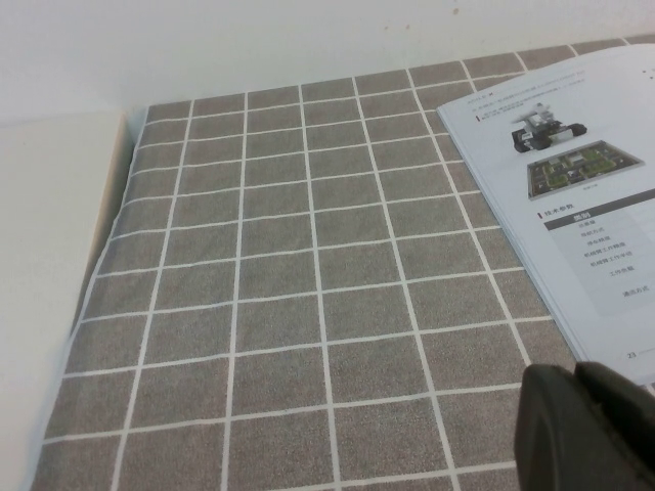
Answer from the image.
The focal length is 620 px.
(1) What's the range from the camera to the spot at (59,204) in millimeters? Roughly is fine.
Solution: 459
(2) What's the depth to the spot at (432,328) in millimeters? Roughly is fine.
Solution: 329
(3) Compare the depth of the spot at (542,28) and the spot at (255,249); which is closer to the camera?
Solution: spot at (255,249)
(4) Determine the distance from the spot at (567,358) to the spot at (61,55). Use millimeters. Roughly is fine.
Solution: 467
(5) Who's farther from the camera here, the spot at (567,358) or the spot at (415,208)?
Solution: spot at (415,208)
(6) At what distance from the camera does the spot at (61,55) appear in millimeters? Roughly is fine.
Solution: 533
